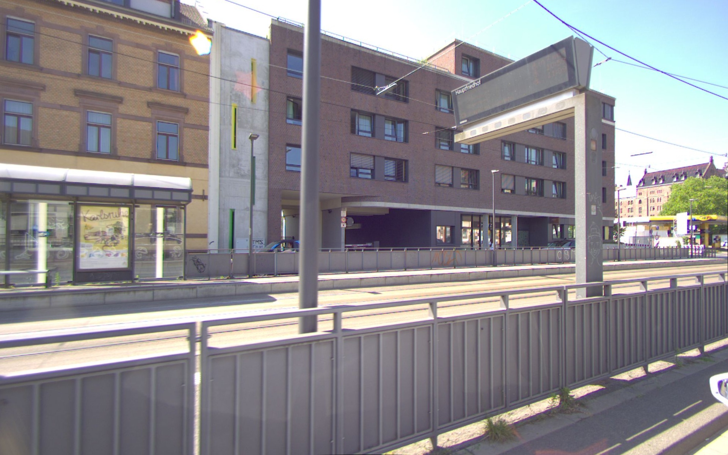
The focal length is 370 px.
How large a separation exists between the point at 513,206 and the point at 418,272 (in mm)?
24012

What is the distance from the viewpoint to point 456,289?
11612 mm

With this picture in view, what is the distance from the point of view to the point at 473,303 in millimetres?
9131

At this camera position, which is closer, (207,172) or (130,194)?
(130,194)

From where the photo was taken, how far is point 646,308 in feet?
13.2

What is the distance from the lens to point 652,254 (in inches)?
1101

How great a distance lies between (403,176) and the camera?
2846 cm

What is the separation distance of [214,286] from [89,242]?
3867 mm

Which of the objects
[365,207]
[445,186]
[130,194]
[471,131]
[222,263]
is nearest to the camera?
[471,131]

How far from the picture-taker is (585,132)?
3.61 meters

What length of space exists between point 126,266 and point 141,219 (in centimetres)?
1001

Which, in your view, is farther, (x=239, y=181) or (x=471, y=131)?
(x=239, y=181)

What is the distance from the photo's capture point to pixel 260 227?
22.9 m

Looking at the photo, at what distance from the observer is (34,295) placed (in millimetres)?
8263

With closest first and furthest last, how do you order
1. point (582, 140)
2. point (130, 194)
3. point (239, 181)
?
1. point (582, 140)
2. point (130, 194)
3. point (239, 181)

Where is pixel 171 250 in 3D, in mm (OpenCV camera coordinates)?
(-10610, 1040, 20231)

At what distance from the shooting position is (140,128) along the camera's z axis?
1960 centimetres

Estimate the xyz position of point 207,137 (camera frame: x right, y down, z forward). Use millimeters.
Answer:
(-9036, -5071, 21256)

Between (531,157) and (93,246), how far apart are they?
3634cm

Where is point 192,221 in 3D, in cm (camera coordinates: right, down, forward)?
(-974, -47, 2079)

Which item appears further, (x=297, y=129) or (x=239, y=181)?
(x=239, y=181)

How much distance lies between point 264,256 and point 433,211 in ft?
61.8

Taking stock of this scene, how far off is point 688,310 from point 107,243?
13.0m
